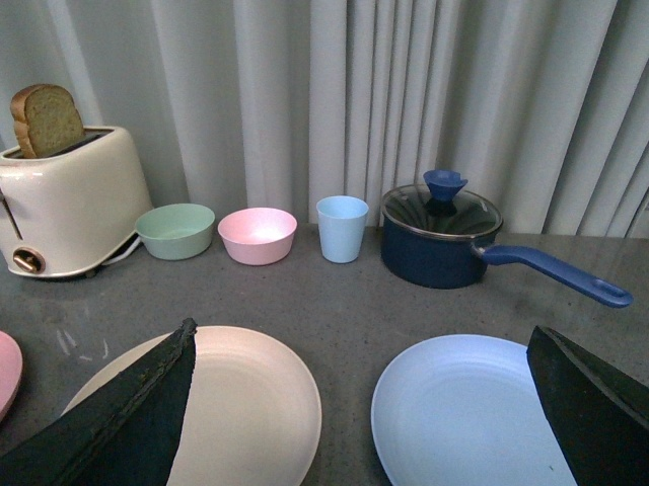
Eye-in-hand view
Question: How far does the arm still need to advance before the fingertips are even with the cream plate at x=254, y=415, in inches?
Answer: About 6.4 inches

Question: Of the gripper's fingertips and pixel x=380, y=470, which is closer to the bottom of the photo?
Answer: Pixel x=380, y=470

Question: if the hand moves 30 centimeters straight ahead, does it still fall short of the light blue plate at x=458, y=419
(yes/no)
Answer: No

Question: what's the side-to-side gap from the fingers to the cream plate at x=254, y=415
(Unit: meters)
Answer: 0.073 meters left

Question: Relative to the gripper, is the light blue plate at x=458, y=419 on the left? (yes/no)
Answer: No

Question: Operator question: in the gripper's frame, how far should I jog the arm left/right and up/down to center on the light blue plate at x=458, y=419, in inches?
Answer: 4.5 inches right; 10.0 inches down

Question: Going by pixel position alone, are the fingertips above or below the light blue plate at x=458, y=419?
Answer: Above

